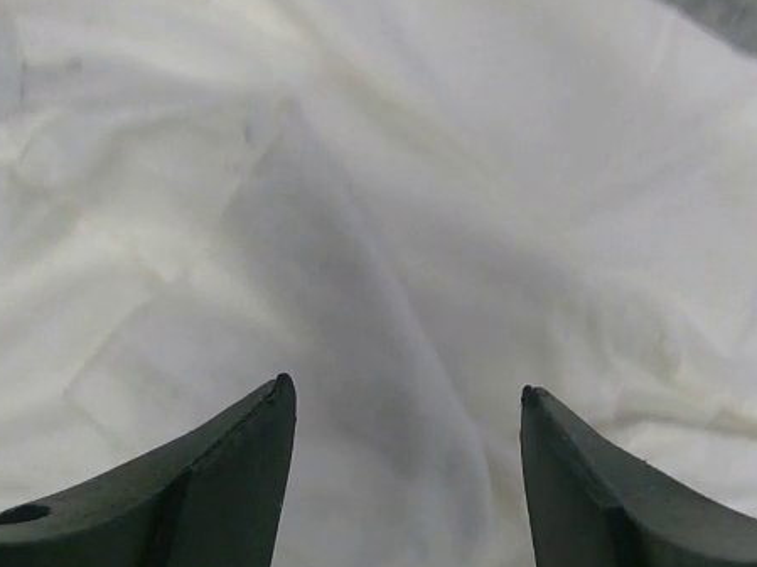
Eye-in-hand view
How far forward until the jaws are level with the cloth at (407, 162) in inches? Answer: Roughly 3.8 inches
